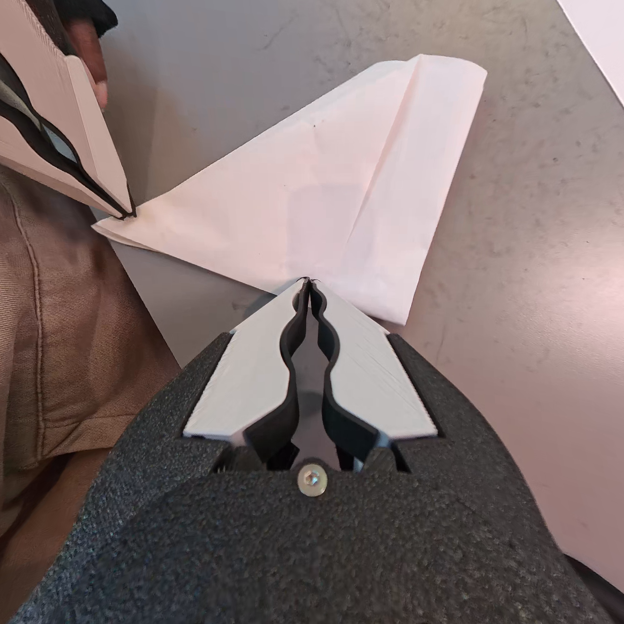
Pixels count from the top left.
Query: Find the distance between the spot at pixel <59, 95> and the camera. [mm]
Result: Approx. 108 millimeters
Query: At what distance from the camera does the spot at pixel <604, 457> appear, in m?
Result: Approx. 0.149 meters
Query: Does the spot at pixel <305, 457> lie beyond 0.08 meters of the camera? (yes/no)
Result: Yes
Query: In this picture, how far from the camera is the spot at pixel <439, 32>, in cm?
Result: Approx. 14.6 centimeters
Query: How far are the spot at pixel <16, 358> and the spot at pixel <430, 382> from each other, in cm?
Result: Approx. 21.3 centimeters
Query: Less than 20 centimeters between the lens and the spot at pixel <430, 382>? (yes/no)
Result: Yes
